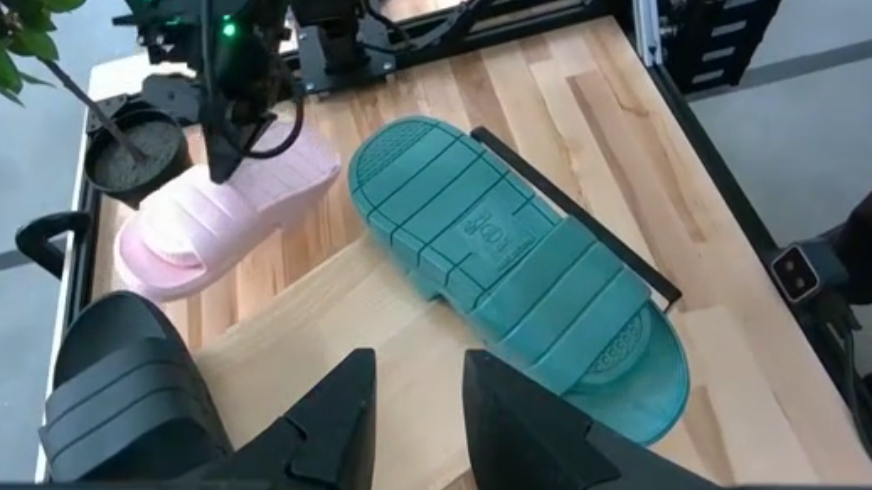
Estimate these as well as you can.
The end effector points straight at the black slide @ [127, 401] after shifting 16.1 centimeters to the left and 12.2 centimeters down.
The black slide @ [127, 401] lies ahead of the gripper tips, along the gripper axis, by 18.4 centimeters.
